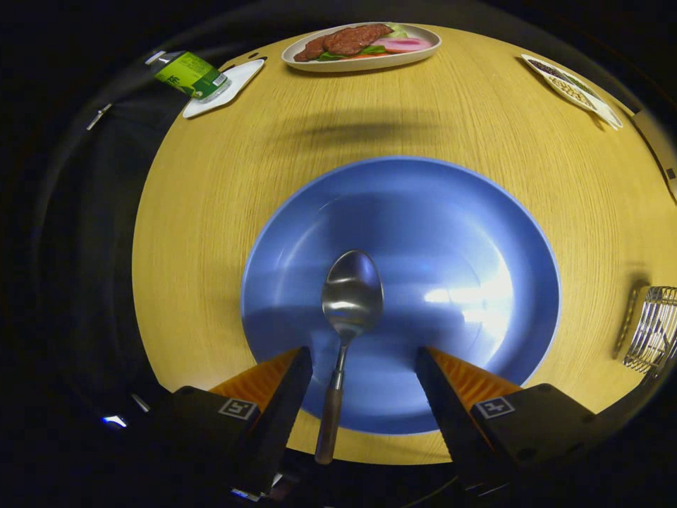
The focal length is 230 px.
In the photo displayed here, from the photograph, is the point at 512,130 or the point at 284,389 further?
the point at 512,130

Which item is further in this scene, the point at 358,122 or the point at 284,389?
the point at 358,122

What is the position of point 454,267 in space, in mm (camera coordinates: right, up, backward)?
(73, -10, -132)

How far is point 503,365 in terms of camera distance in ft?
0.365

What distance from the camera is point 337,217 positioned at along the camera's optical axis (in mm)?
150

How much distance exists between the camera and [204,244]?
207 mm

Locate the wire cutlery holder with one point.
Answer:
(659,328)

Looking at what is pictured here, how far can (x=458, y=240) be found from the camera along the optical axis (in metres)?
0.132

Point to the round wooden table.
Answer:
(208, 233)

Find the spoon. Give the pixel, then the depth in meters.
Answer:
[347,310], 0.142 meters

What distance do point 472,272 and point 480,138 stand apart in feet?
0.413

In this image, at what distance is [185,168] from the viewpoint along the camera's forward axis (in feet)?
0.769

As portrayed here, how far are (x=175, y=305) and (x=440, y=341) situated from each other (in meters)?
0.282

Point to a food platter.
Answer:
[363,44]

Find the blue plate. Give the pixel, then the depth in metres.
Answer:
(476, 233), 0.127 metres

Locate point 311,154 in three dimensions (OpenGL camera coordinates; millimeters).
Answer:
(-25, 96, -178)

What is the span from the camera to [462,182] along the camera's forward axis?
11.6 centimetres

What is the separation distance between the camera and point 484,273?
125 millimetres

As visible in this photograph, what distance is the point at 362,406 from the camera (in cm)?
14.1

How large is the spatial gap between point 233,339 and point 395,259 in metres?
0.170

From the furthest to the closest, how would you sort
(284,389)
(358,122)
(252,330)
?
(358,122) → (252,330) → (284,389)

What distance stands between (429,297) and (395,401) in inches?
3.83

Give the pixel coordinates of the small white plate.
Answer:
[238,77]
